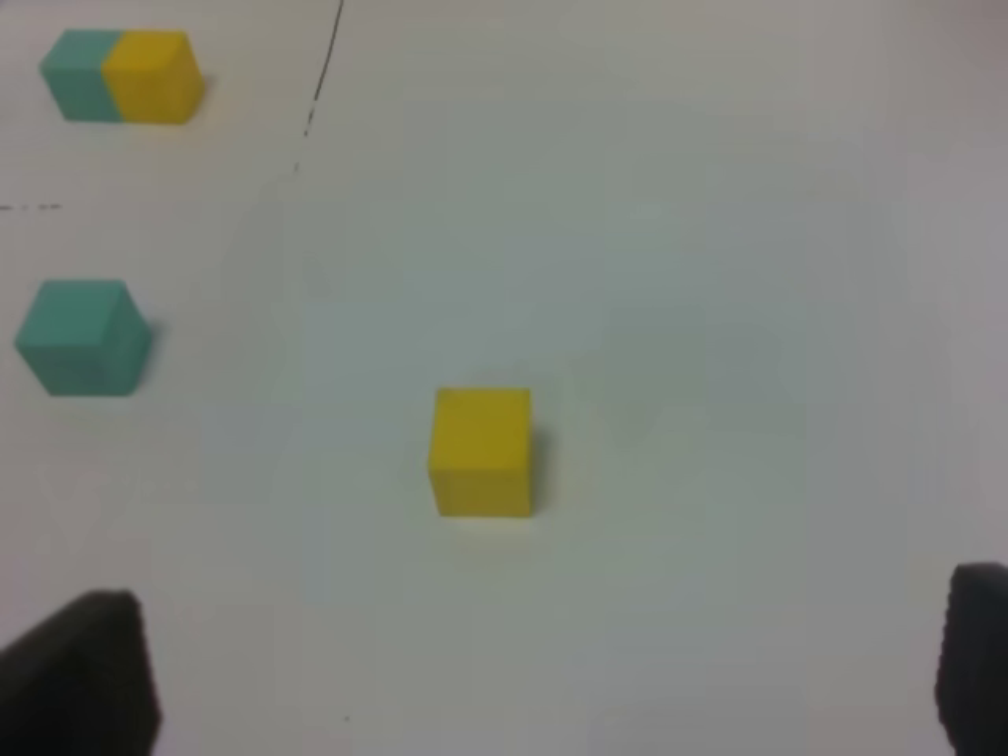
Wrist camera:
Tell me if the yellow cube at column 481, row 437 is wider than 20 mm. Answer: yes
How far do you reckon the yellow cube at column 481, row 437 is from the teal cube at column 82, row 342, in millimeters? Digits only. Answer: 190
